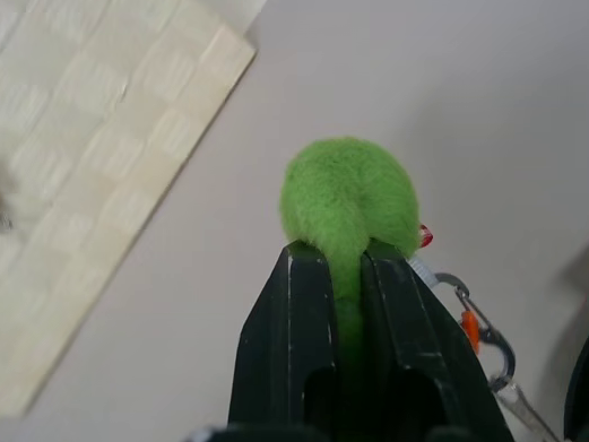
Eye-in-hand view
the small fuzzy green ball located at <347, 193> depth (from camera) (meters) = 0.095
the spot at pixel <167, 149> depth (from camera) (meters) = 0.341
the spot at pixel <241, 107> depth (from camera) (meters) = 0.346
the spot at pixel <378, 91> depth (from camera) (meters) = 0.250
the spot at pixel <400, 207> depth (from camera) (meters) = 0.099
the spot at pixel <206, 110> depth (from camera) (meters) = 0.344
